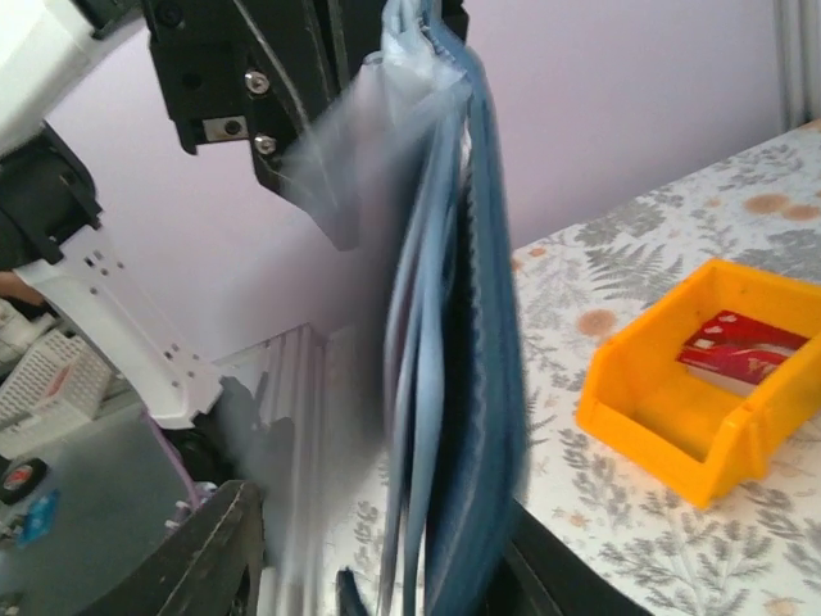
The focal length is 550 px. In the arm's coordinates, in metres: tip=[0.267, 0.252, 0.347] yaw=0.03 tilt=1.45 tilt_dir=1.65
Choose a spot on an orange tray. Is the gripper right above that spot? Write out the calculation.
Orange tray: pixel (743, 426)
Going straight down, the gripper lands: below the picture
Offset right in the picture ≈ 0.146 m
Offset up in the picture ≈ 0.198 m
Picture right, in the arm's axes = (cos(yaw), sin(yaw)) = (cos(0.03), sin(0.03)) = (1.000, 0.030)
Picture up, in the arm's axes = (-sin(yaw), cos(yaw)) = (-0.030, 1.000)
Move = offset right · picture right + offset up · picture up = 0.146 · (1.000, 0.030) + 0.198 · (-0.030, 1.000) = (0.140, 0.202) m
New position = tip + move = (0.267, 0.252) + (0.140, 0.202) = (0.407, 0.454) m
Length of the move = √(0.140² + 0.202²) = 0.246 m
Lined up (within 0.02 m)? 0.246 ≥ 0.02, so no
